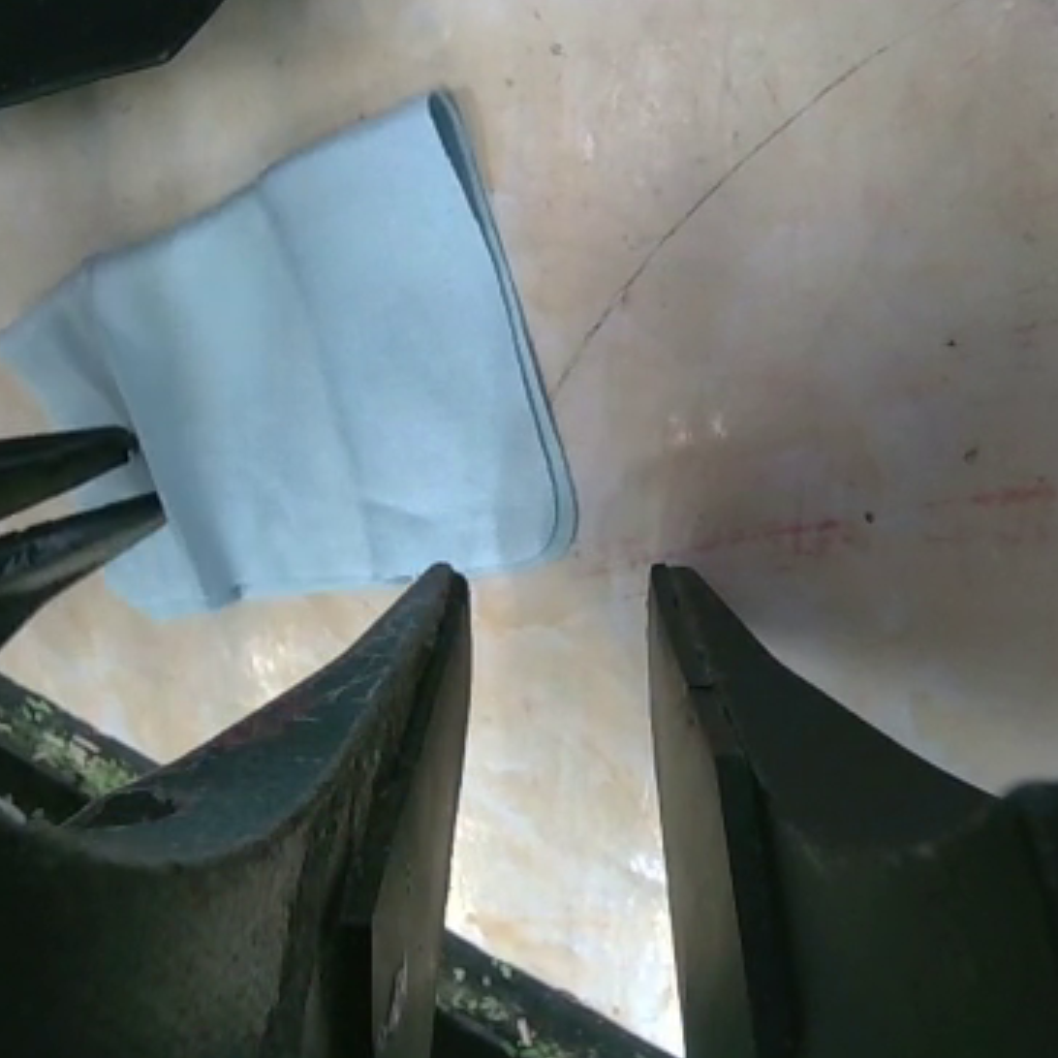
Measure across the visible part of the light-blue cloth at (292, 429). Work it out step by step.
Actual size ≈ 6.6 cm
Edges: (221, 205), (342, 585)
Size in the image = √((342 - 221)² + (585 - 205)²) = 399 px
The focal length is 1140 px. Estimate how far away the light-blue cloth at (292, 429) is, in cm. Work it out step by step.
Distance from the camera = focal length × actual size / size in the image = 1140 × 6.6 / 399 = 18.9 cm
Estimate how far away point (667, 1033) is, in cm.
17.5
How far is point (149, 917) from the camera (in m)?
0.044
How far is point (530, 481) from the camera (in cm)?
16.3
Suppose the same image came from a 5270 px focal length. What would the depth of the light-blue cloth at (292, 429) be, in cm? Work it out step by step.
Distance from the camera = focal length × actual size / size in the image = 5270 × 6.6 / 399 = 87.2 cm
